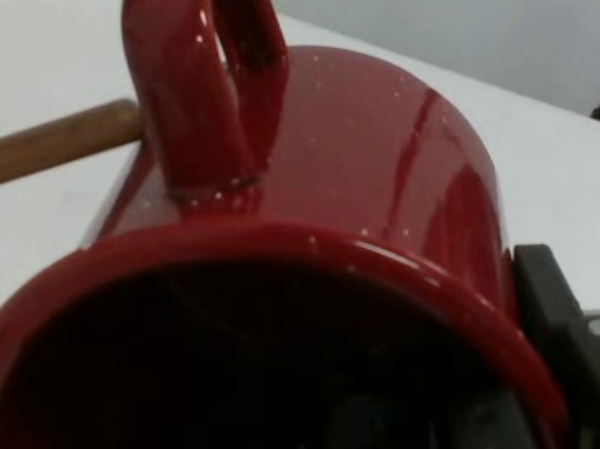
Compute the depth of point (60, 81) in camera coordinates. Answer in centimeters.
54.6 cm

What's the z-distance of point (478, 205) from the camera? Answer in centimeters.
16.5 cm

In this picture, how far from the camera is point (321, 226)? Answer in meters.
0.127 m

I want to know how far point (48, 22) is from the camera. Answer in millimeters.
597 mm

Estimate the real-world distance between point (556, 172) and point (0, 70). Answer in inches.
12.4 in

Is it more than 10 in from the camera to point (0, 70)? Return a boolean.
true

